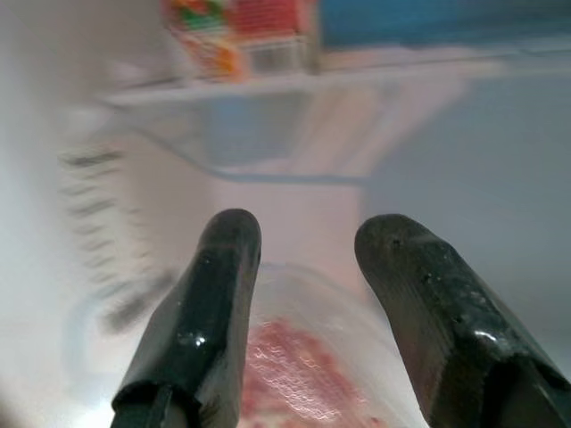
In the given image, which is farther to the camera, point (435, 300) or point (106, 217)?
point (106, 217)

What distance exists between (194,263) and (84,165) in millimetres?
163

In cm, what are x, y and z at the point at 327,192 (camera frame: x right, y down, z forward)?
(3.0, -1.2, 25.8)

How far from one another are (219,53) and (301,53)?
36 mm

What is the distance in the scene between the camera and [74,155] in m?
0.192

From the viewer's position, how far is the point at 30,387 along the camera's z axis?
0.185m

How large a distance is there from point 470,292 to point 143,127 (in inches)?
8.37

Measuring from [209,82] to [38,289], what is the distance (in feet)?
0.448

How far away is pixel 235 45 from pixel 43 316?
0.167 meters

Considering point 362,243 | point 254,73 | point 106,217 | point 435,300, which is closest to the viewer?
point 435,300

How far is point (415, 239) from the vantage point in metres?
0.076

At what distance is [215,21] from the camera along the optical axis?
0.153 meters

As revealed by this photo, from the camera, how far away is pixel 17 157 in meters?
0.168

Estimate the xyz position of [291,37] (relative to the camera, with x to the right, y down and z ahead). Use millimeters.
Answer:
(2, -73, 152)

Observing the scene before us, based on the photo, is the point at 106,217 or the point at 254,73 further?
the point at 106,217

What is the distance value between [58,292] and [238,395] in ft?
0.571

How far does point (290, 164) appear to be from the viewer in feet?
0.861

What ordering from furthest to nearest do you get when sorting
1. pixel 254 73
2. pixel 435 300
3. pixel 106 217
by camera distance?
pixel 106 217
pixel 254 73
pixel 435 300

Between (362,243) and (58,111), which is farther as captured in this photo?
(58,111)

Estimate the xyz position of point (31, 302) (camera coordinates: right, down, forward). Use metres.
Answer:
(-0.129, 0.047, 0.181)

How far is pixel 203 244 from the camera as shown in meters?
0.075

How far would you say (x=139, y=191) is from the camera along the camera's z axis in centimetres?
23.4

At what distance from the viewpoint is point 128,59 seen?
0.682 ft
